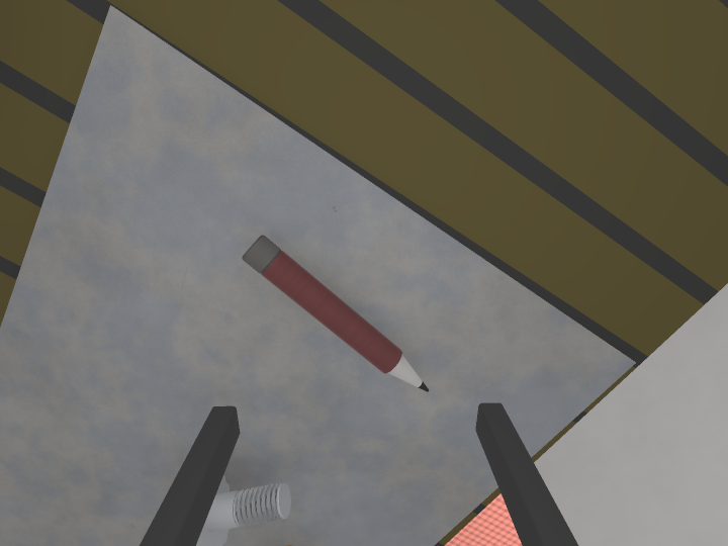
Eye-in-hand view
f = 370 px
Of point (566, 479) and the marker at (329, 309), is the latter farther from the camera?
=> No.
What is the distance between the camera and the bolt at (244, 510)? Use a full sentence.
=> The distance from the camera to the bolt at (244, 510) is 0.220 metres.
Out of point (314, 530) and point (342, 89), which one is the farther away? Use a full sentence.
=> Comparing point (314, 530) with point (342, 89), the object at greater depth is point (314, 530).
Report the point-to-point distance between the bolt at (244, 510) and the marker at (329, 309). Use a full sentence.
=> The distance separating the bolt at (244, 510) and the marker at (329, 309) is roughly 0.136 metres.
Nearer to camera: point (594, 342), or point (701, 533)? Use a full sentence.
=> Between point (594, 342) and point (701, 533), the one more in the foreground is point (594, 342).
